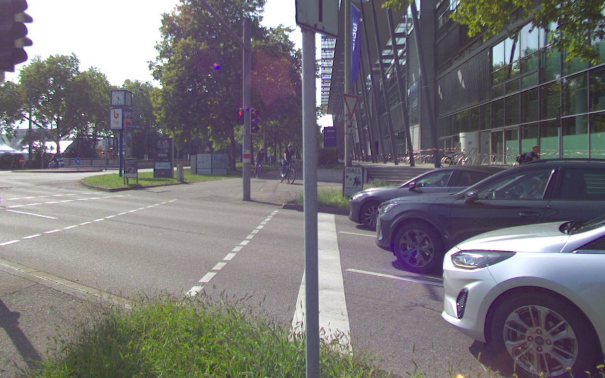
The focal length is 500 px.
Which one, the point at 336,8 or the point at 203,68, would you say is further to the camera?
the point at 203,68

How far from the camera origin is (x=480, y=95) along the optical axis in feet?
126

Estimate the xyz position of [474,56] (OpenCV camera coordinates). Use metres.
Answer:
(13.34, -10.11, 38.98)

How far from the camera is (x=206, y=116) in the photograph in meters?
39.2

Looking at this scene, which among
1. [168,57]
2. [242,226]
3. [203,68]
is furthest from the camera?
[168,57]

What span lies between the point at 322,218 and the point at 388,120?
3163cm

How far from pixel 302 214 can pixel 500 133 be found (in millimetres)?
24239

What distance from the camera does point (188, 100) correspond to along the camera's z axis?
127 feet

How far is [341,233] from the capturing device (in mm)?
10943

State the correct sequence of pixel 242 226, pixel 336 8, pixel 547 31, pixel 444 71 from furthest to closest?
pixel 444 71 → pixel 547 31 → pixel 242 226 → pixel 336 8

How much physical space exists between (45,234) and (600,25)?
14.9 meters

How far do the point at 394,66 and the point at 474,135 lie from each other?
8544 mm

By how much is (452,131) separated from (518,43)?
107ft

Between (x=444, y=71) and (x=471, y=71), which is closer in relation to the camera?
(x=471, y=71)

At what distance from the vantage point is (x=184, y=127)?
43671 mm

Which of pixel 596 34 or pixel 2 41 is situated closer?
pixel 2 41

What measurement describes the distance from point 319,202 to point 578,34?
9.34 meters

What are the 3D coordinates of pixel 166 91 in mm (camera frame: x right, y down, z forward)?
(-10848, -7565, 38780)

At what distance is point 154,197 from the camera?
1995 centimetres

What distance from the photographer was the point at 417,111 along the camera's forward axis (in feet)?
177

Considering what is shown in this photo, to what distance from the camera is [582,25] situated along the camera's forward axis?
554 inches

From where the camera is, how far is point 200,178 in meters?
32.2

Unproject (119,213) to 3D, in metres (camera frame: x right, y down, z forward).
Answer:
(-5.34, 0.69, 14.32)
